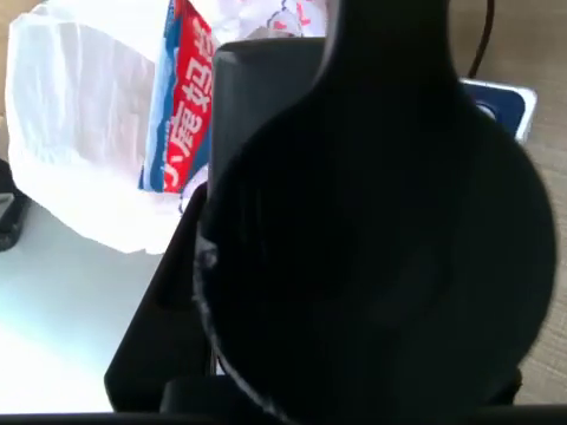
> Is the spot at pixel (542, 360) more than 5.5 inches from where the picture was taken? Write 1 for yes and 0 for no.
1
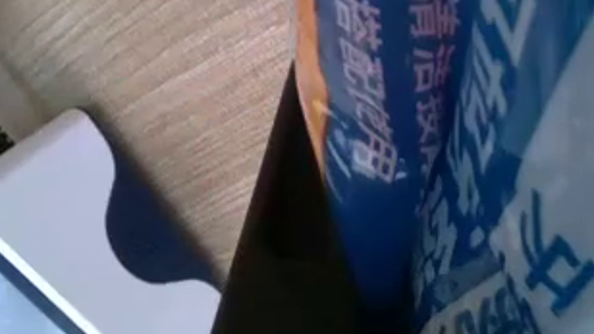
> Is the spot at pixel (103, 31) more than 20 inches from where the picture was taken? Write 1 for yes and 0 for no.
0
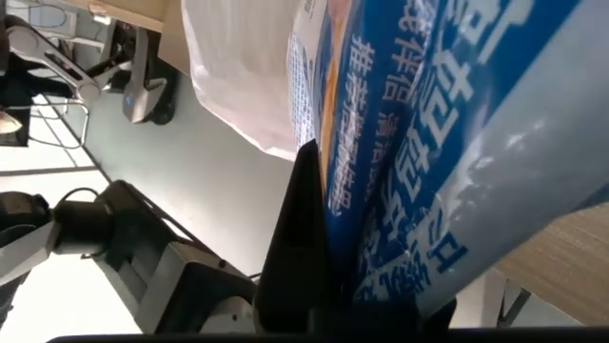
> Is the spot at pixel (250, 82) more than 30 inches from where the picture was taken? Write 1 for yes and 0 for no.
0
